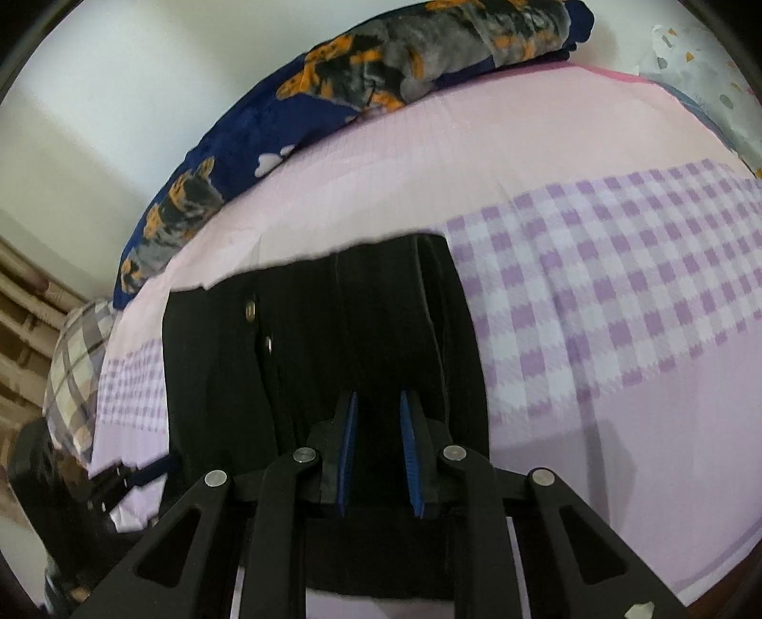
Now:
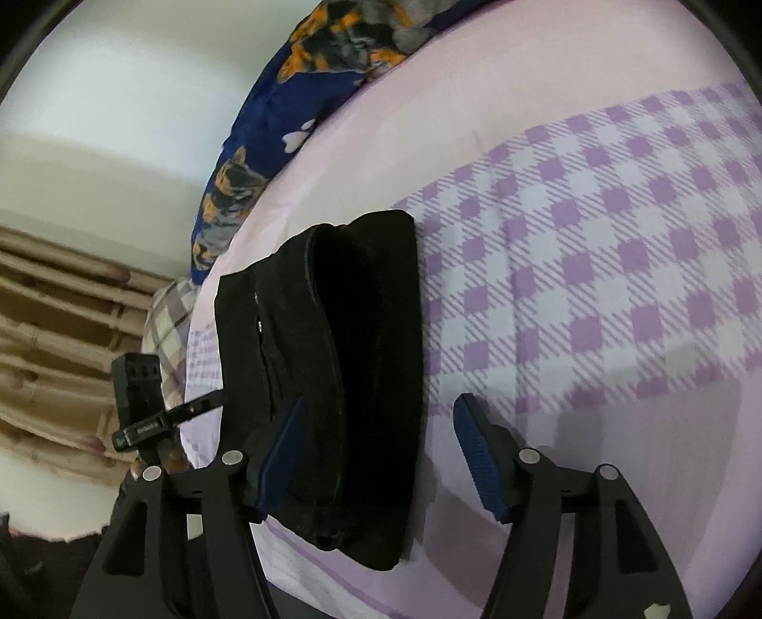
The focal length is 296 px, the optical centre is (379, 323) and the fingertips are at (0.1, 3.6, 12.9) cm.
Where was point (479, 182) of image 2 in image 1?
[507, 221]
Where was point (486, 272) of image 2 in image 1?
[529, 294]
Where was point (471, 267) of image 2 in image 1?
[513, 290]
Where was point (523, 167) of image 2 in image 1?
[548, 213]
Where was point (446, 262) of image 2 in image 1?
[486, 286]
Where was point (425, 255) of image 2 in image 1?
[460, 280]
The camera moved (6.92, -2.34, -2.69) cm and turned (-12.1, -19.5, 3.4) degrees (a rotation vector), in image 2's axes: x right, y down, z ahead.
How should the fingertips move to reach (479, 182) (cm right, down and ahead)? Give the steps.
Same point in image 1: (507, 221)
Lens distortion: large, but it mostly cancels out here
Corrected for the turn = (507, 221) rotated by (12.1, 19.5, -3.4) degrees = (672, 88)
Parallax in x = 672 - 479 = 193 px
Pixels from centre = 672 - 379 = 293 px
Depth = (focal length * move right - pixels from centre * move ahead) / parallax = (296 * 6.92 - 293 * (-2.69)) / 193 = (2048.32 - (-788.17)) / 193 = 2836.49 / 193 = 14.7 cm
Right of the camera: about 5.6 cm
Down from the camera: about -8.0 cm
Offset = (right, down, depth) - fingertips = (5.6, -8.0, 14.7) - (0.1, 3.6, 12.9) = (5.5, -11.6, 1.8) cm
Between the fingers? no
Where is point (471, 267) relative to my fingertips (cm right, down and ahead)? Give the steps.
Same point in image 1: (513, 290)
Lens distortion: small
Corrected for the turn = (513, 290) rotated by (12.1, 19.5, -3.4) degrees = (673, 190)
Parallax in x = 673 - 471 = 202 px
Pixels from centre = 673 - 379 = 294 px
Depth = (focal length * move right - pixels from centre * move ahead) / parallax = (296 * 6.92 - 294 * (-2.69)) / 202 = (2048.32 - (-790.86)) / 202 = 2839.18 / 202 = 14.1 cm
Right of the camera: about 4.6 cm
Down from the camera: about -2.8 cm
Offset = (right, down, depth) - fingertips = (4.6, -2.8, 14.1) - (0.1, 3.6, 12.9) = (4.5, -6.4, 1.2) cm
Between the fingers? no
